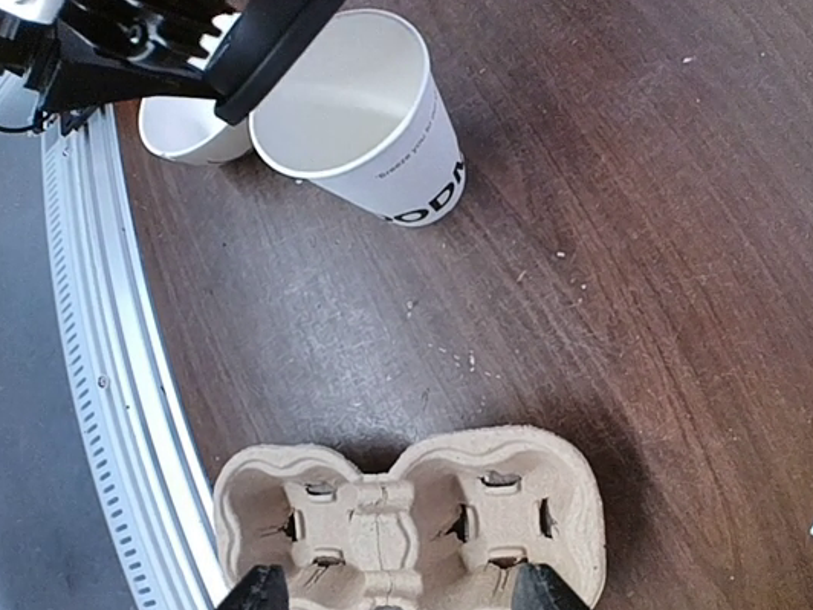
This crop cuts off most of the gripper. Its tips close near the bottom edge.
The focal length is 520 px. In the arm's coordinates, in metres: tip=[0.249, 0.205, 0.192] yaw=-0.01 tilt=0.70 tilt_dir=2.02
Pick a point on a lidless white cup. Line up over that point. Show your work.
Lidless white cup: pixel (355, 123)
Spot straight below the gripper: (521, 484)
Offset right in the picture ≈ -0.052 m
Offset up in the picture ≈ 0.170 m
Picture right, in the arm's axes = (cos(yaw), sin(yaw)) = (cos(-0.01), sin(-0.01)) = (1.000, -0.010)
Picture up, in the arm's axes = (-sin(yaw), cos(yaw)) = (0.010, 1.000)
Move = offset right · picture right + offset up · picture up = -0.052 · (1.000, -0.010) + 0.170 · (0.010, 1.000) = (-0.050, 0.171) m
Goal = tip + move = (0.249, 0.205) + (-0.050, 0.171) = (0.199, 0.376) m
Distance to move = √((-0.050)² + 0.171²) = 0.178 m
Already lined up (within 0.02 m)? 0.178 ≥ 0.02, so no
